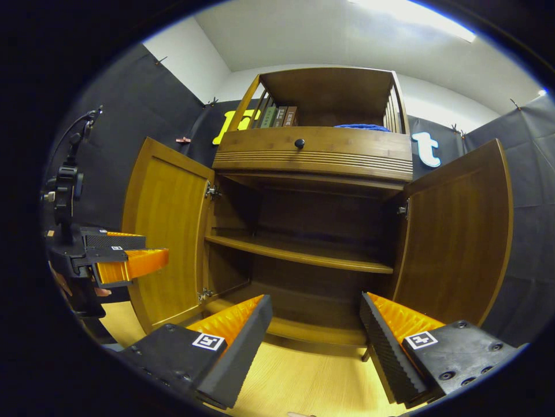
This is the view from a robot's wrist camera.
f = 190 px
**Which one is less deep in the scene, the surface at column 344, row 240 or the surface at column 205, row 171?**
the surface at column 205, row 171

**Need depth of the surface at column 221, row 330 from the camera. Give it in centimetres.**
around 8.6 cm

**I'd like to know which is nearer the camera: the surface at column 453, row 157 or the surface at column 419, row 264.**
the surface at column 419, row 264

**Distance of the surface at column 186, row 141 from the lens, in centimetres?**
around 107.3 cm

